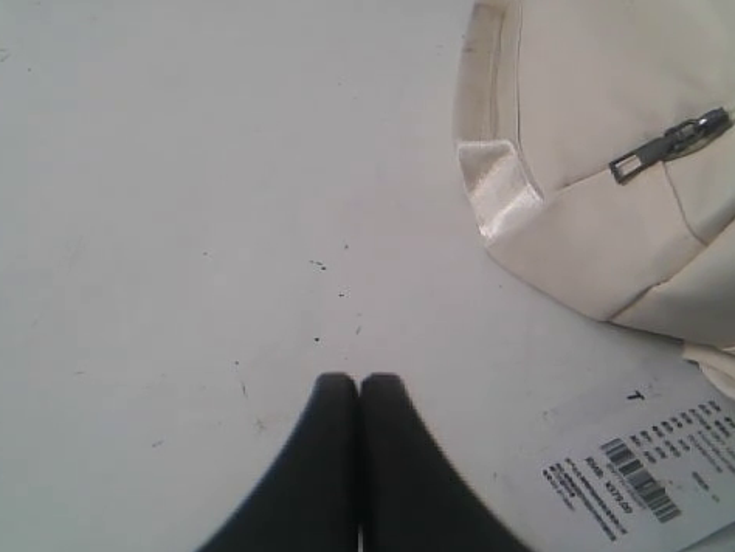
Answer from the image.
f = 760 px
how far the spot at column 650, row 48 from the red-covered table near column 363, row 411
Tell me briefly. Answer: There isn't a red-covered table in this view.
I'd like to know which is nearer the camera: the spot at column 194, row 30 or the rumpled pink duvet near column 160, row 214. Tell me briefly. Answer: I'd need a view that shows the rumpled pink duvet, and this one doesn't.
